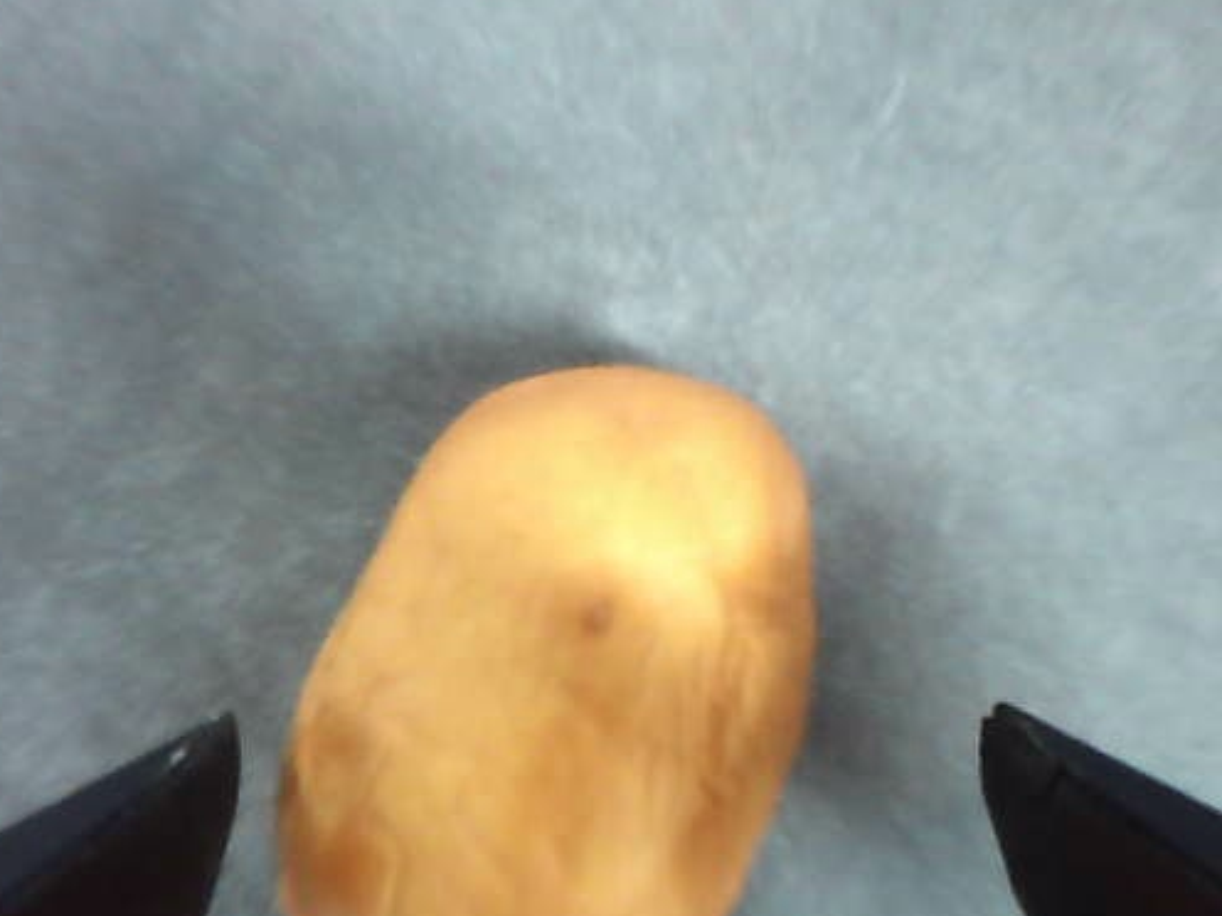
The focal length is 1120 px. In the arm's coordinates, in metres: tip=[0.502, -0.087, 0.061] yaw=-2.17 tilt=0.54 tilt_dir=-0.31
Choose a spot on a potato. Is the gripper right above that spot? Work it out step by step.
Potato: at (548, 727)
Going straight down, the gripper lands at: (611, 747)
Offset right in the image ≈ -0.004 m
Offset up in the image ≈ 0.003 m
Image right, in the arm's axes = (cos(yaw), sin(yaw)) = (cos(-2.17), sin(-2.17)) = (-0.564, -0.826)
Image up, in the arm's axes = (-sin(yaw), cos(yaw)) = (0.826, -0.564)
Move = offset right × image right + offset up × image up = -0.004 × (-0.564, -0.826) + 0.003 × (0.826, -0.564) = (0.005, 0.002) m
Goal = tip + move = (0.502, -0.087) + (0.005, 0.002) = (0.507, -0.085) m
Distance to move = √(0.005² + 0.002²) = 0.005 m
Lined up (within 0.02 m)? 0.005 < 0.02, so yes
